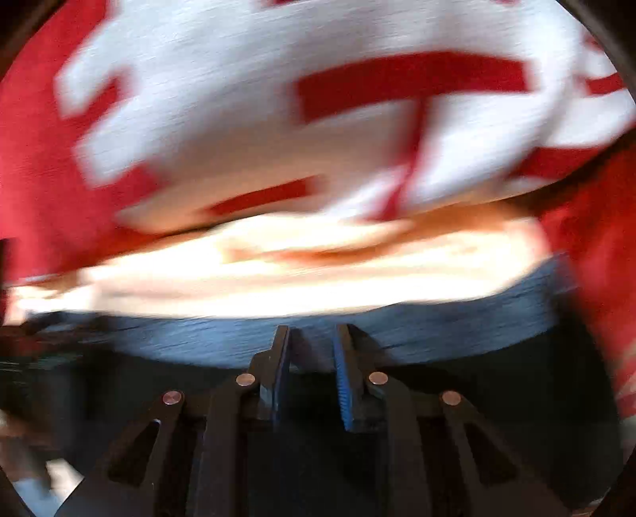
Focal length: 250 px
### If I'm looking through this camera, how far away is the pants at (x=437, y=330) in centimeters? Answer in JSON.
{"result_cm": 12.3}

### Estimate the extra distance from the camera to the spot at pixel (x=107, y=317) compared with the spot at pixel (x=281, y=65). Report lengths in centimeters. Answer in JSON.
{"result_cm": 9.7}

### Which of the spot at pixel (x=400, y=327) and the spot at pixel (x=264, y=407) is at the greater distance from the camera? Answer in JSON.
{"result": "spot at pixel (x=400, y=327)"}

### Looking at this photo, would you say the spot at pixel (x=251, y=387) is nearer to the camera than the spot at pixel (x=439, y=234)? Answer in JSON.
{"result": true}

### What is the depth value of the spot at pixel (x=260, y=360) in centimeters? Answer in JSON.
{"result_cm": 9.5}

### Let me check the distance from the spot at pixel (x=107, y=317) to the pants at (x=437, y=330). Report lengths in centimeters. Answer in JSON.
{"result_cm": 26.6}

